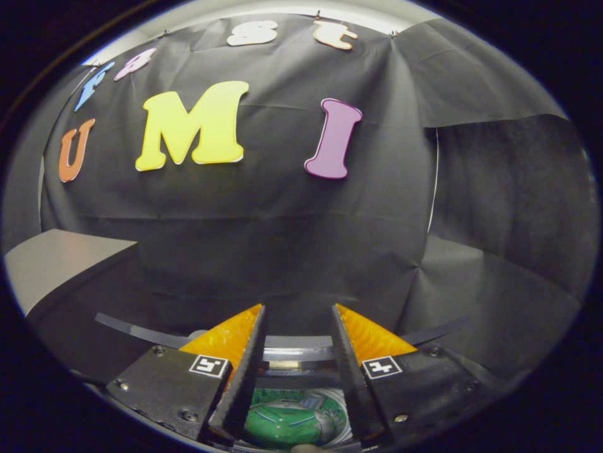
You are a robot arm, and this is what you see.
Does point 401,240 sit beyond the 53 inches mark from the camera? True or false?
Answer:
False
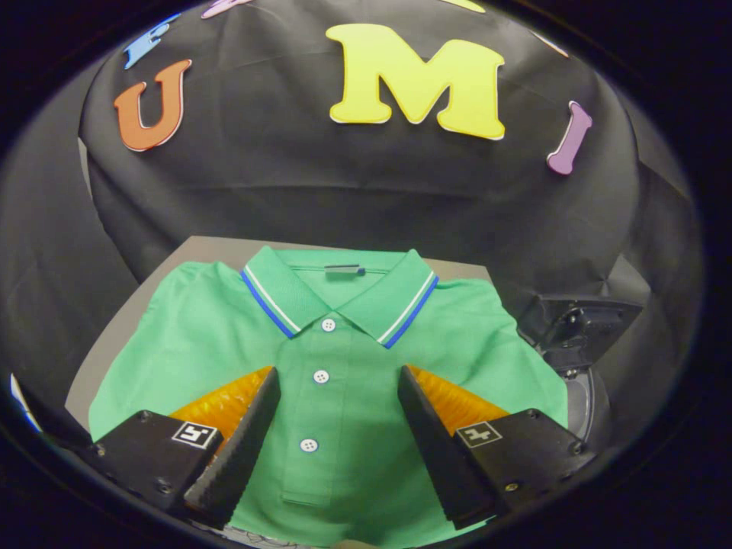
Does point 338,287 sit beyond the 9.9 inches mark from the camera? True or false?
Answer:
False
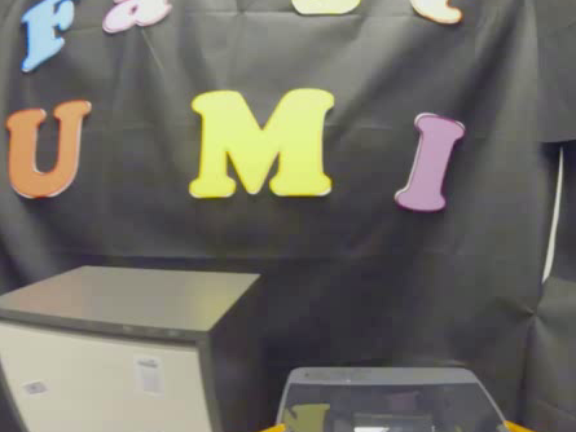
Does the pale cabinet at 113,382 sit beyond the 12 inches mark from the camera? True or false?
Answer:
True
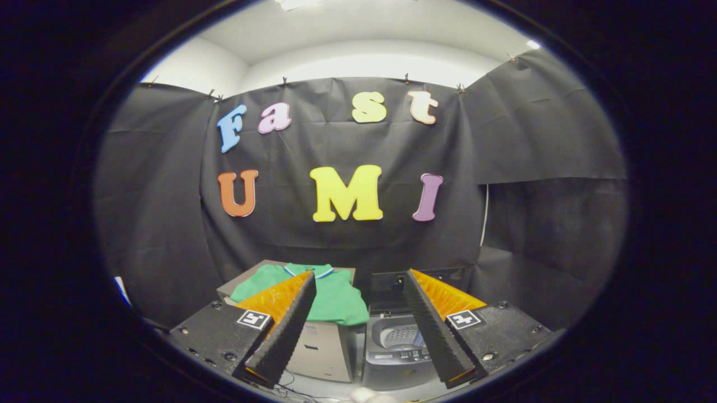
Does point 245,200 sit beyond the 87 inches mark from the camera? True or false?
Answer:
False
